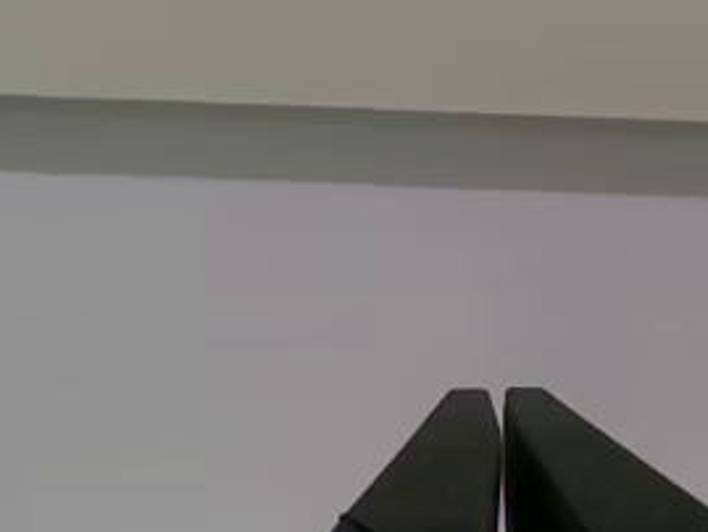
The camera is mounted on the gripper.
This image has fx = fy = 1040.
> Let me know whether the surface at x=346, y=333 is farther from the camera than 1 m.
No.
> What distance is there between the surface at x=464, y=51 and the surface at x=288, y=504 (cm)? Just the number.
27.7
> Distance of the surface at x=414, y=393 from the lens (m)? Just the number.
0.551
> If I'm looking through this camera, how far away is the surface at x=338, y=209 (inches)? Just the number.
20.4
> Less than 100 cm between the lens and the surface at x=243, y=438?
Yes.
